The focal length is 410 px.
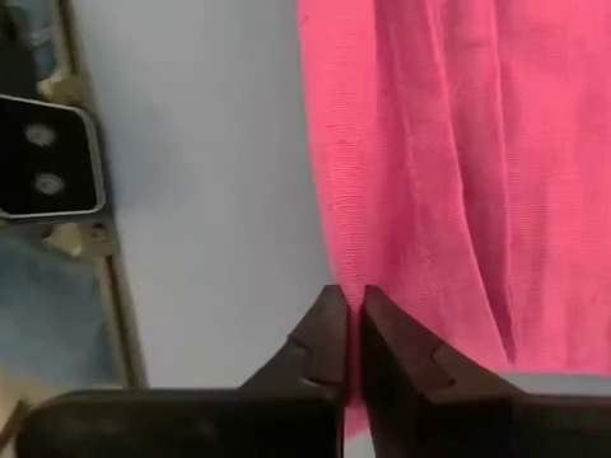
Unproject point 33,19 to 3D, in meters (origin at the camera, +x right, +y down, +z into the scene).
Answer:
(-0.117, -0.090, 0.181)

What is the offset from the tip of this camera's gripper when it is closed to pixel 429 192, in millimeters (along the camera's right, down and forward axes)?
(25, -30, 20)

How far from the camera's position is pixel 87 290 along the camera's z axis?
195mm

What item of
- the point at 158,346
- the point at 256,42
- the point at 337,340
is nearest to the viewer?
the point at 337,340

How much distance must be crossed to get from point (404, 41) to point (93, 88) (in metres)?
0.131

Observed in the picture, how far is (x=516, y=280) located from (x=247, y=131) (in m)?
0.106

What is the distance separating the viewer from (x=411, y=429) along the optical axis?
0.063 metres

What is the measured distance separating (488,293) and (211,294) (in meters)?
0.107

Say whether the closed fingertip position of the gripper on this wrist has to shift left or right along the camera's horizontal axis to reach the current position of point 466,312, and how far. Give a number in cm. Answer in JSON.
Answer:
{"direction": "right", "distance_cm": 3.8}

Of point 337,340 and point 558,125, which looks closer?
point 337,340

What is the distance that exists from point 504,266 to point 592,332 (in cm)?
3.3

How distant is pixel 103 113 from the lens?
0.584 feet

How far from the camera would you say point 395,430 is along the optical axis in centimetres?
7.1

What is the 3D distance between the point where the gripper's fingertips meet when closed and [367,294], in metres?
0.010

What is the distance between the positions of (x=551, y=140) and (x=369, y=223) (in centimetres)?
6.0

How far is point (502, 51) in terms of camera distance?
0.396 ft

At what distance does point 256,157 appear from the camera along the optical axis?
15.8cm

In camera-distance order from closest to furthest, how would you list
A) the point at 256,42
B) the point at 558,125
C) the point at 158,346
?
the point at 558,125
the point at 256,42
the point at 158,346

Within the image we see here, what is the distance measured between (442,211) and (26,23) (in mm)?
177

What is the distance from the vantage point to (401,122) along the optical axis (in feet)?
0.420

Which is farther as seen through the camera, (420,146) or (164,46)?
(164,46)

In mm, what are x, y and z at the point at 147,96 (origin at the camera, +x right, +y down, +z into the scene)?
(-64, -54, 170)

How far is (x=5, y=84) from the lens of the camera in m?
0.152

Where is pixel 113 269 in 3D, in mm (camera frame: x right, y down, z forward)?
(-87, 18, 190)

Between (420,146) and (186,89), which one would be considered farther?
(186,89)

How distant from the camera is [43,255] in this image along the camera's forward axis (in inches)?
7.84

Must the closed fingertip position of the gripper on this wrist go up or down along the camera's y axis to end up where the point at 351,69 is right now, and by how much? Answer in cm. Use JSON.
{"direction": "up", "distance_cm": 6.4}
